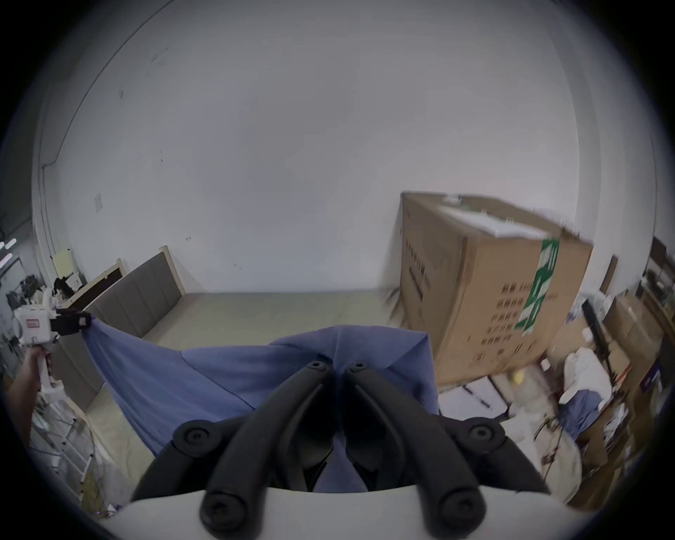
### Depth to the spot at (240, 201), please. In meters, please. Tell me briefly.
Looks like 0.922 metres.

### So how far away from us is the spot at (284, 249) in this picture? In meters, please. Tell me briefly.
1.033 metres or so.

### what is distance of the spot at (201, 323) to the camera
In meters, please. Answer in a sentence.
I'd estimate 0.905 metres.

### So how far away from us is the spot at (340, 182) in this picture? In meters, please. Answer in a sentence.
That's 0.852 metres.

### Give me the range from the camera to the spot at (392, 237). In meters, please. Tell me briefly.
0.955 metres or so.

